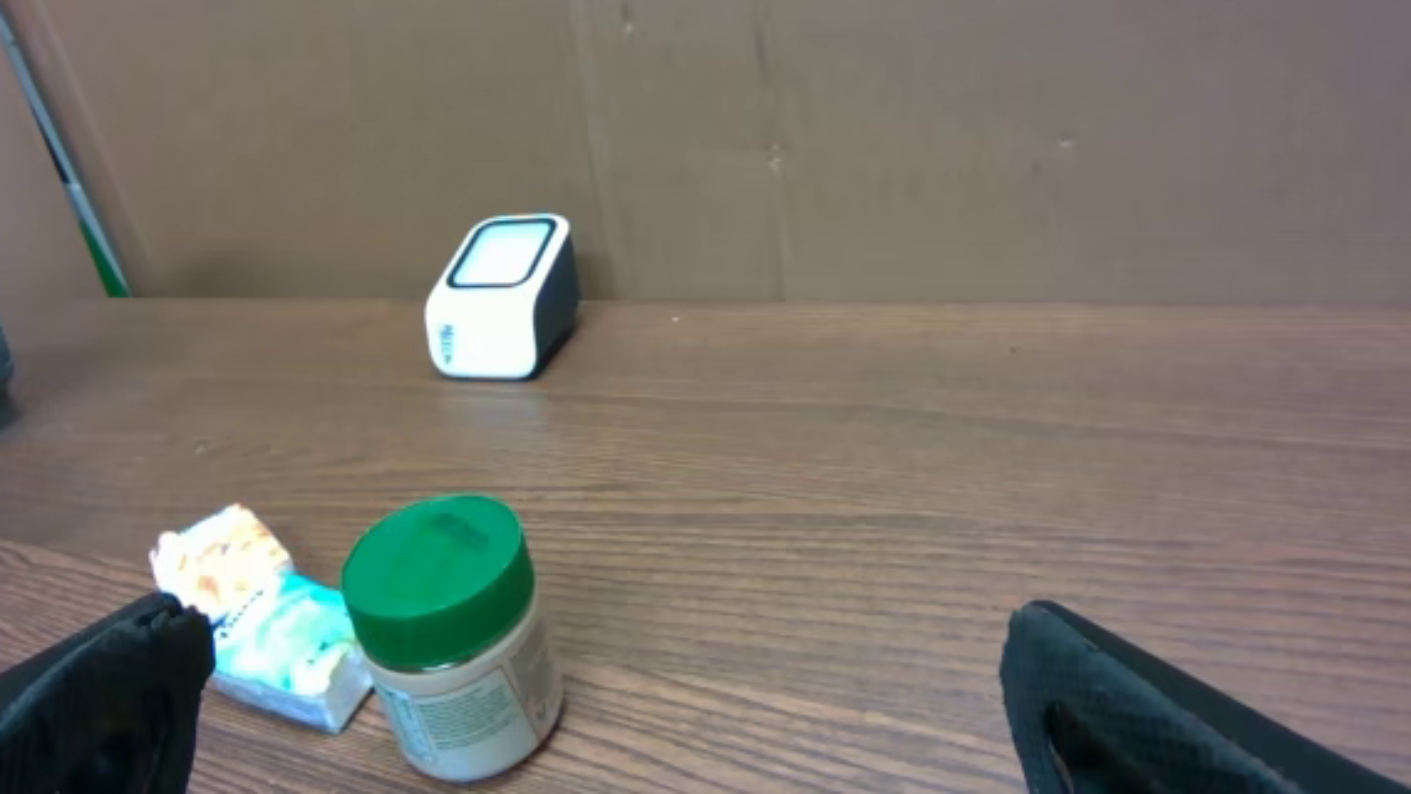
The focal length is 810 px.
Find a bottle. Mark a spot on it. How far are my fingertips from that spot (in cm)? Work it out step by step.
Where the fingertips would meet: at (618, 639), depth ≈ 9.5 cm
Bottle: at (437, 574), depth ≈ 27.3 cm
Forward = object depth - fingertip depth = 27.3 - 9.5 = 17.8 cm
Right of the fingertips ≈ -6.2 cm
Down from the fingertips ≈ 4.4 cm
Distance = √(forward² + right² + down²) = √(17.8² + (-6.2)² + 4.4²) = 19.4 cm
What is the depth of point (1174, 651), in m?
0.30
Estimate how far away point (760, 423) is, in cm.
48.6
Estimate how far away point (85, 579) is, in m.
0.45
